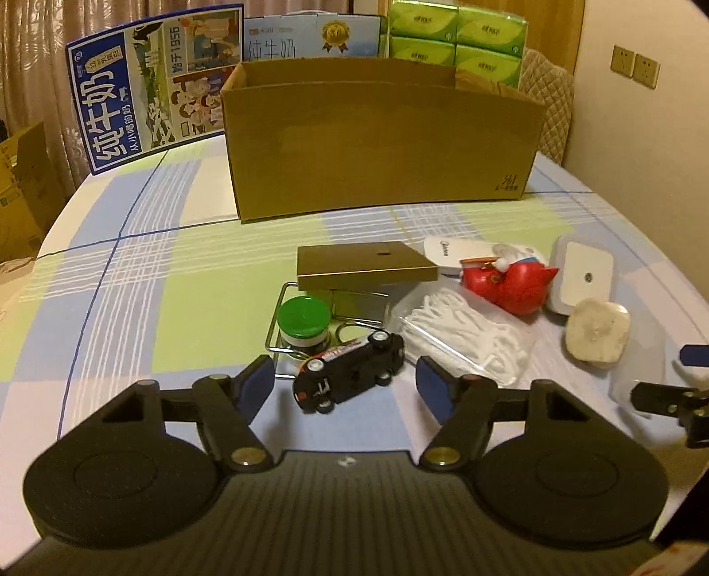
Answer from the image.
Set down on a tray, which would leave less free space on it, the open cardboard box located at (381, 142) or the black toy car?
The open cardboard box.
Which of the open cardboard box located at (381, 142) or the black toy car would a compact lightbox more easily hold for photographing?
The black toy car.
